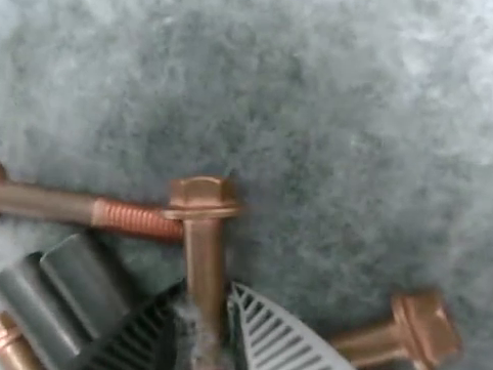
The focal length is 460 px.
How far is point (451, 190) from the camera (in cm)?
10.6
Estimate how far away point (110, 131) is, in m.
0.13
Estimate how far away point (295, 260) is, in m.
0.12
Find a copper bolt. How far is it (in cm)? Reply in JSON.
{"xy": [420, 335], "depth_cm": 10.3}
